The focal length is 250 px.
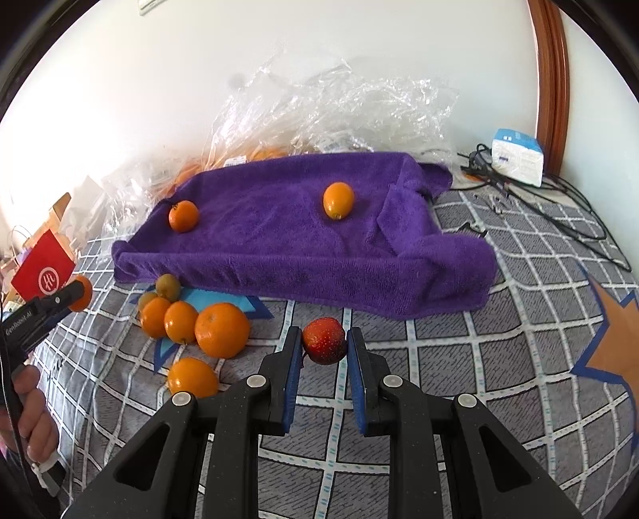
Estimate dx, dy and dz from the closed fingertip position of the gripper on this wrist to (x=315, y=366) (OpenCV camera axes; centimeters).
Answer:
(-0.7, 2.1, 1.4)

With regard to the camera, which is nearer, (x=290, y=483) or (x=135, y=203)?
(x=290, y=483)

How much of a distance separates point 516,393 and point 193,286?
0.870 feet

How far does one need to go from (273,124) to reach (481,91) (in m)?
0.41

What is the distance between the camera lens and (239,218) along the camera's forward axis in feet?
0.91

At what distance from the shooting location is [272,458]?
0.341ft

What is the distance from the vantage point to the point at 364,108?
1.063 feet

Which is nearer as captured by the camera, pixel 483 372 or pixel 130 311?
pixel 483 372

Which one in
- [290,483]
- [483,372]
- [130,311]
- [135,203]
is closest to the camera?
[290,483]

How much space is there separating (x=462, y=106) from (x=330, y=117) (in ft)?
0.86

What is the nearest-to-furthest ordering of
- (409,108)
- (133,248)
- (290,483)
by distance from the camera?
(290,483)
(133,248)
(409,108)

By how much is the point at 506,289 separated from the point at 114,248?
0.41 m

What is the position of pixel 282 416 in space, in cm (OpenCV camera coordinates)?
(-1.2, 4.3, 6.3)

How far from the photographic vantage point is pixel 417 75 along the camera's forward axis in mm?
314

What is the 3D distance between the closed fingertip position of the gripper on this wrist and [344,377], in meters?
0.03

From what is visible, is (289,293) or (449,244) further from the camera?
(289,293)

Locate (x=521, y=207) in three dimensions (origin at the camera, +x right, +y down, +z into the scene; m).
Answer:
(0.244, -0.080, 0.225)

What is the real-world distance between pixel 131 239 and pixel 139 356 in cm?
16.1

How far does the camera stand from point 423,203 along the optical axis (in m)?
0.19

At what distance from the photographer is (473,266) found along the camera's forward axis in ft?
0.45

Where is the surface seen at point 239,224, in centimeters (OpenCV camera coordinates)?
(-9.7, -5.4, 26.7)

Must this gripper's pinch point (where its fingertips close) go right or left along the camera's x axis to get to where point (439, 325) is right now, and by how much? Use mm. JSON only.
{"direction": "right", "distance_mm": 76}

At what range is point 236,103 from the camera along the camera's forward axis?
340 mm

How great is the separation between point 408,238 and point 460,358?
0.10m

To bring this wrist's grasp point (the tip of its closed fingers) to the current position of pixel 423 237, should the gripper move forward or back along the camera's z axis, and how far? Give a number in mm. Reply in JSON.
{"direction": "forward", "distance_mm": 23}

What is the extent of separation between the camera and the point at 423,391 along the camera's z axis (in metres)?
0.12

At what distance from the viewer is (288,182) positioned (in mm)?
322
